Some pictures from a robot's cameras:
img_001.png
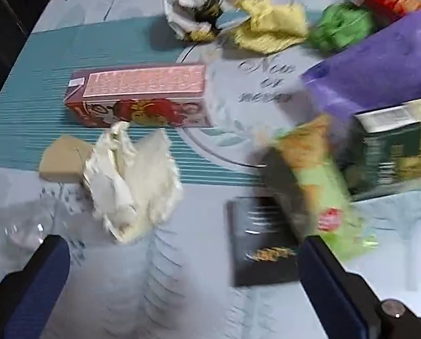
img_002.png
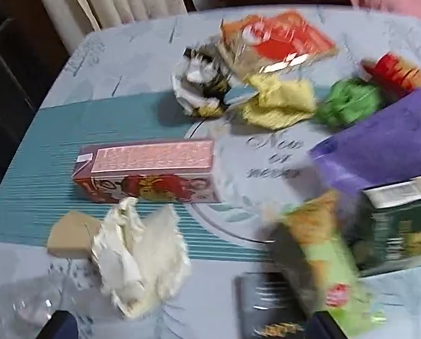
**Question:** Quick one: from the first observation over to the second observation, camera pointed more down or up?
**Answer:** Up

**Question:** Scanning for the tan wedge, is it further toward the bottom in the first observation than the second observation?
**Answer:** No

